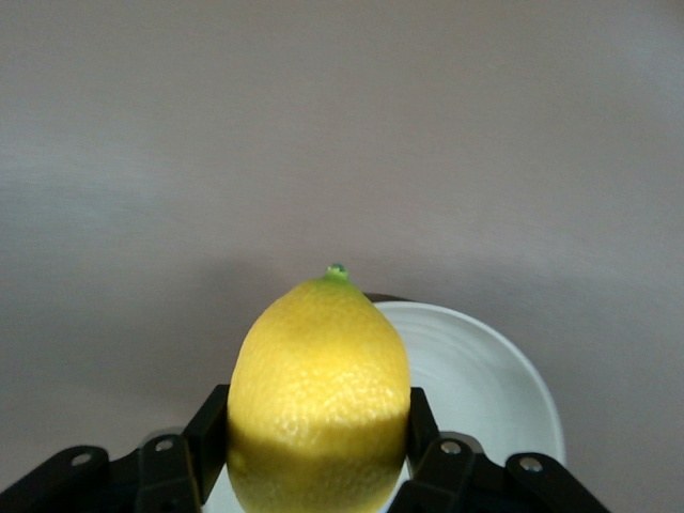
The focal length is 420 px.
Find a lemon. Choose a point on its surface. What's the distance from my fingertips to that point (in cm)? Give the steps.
Where the fingertips would meet: at (319, 417), depth ≈ 16.4 cm
Lemon: at (319, 395), depth ≈ 11.4 cm
Forward = object depth − fingertip depth = 11.4 − 16.4 = -5.0 cm
Right of the fingertips ≈ 0.3 cm
Down from the fingertips ≈ -2.5 cm
Straight-line distance = √(forward² + right² + down²) = √((-5.0)² + 0.3² + (-2.5)²) = 5.6 cm
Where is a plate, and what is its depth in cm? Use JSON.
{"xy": [487, 394], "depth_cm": 23.3}
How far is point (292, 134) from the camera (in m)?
0.23
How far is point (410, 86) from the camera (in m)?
0.23
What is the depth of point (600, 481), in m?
0.26
